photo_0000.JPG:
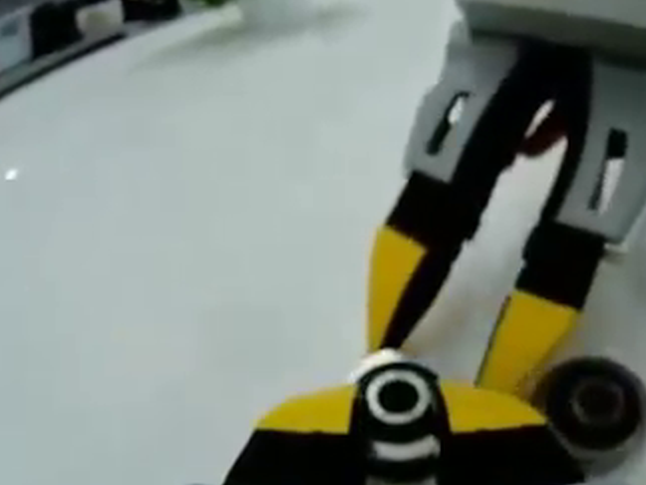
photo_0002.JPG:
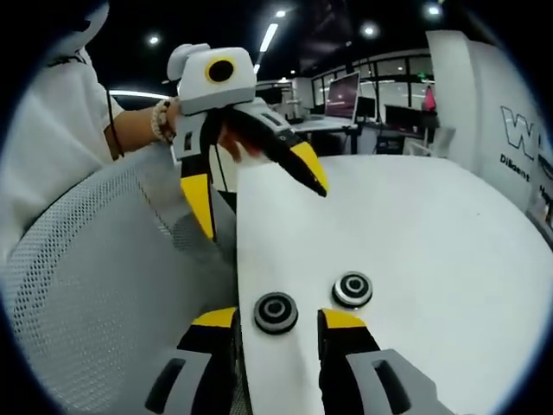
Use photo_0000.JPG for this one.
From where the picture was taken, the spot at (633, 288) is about 0.161 metres away.
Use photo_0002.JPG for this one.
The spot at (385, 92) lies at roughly 2.453 metres from the camera.
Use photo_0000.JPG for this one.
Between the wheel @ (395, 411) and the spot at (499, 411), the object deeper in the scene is the wheel @ (395, 411).
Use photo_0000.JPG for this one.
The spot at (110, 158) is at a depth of 0.364 metres.
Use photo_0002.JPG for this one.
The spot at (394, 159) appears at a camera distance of 0.539 metres.
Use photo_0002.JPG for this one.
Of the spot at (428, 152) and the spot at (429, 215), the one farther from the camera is the spot at (428, 152).
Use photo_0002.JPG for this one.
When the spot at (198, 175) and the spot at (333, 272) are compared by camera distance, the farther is the spot at (333, 272).
